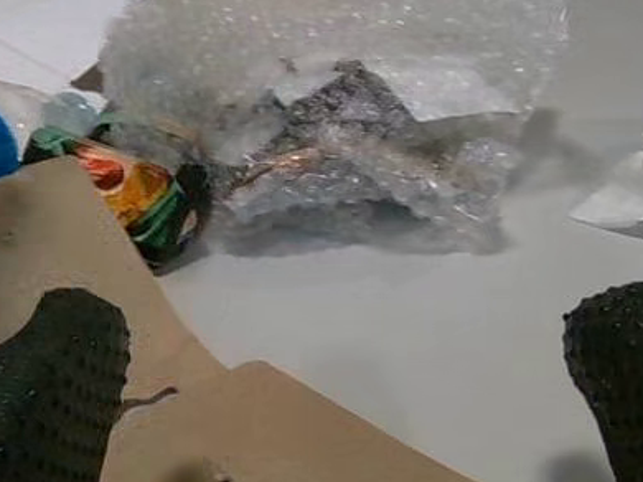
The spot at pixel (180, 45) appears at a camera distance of 20.5 cm.
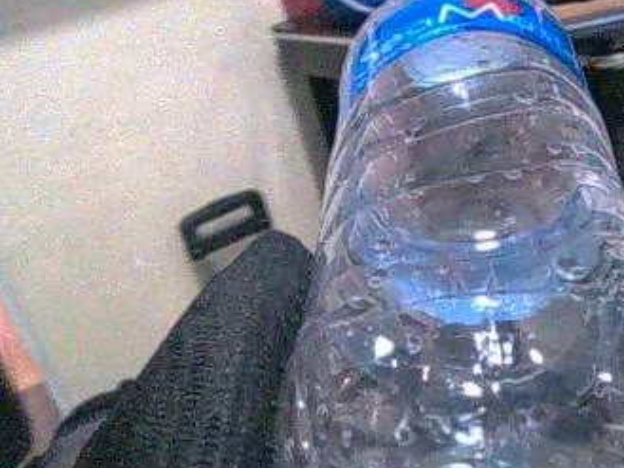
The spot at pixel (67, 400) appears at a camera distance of 122.6 cm.
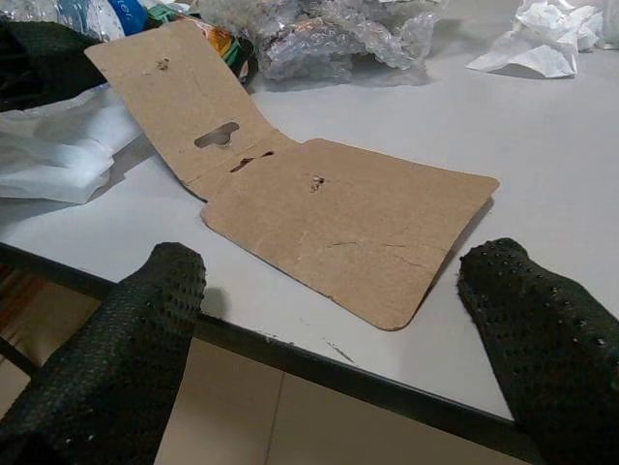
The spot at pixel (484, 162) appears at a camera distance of 14.3 cm.
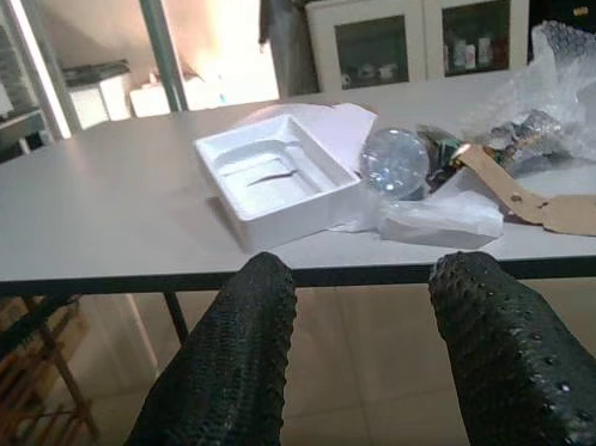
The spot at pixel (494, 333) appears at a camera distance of 6.9 cm.
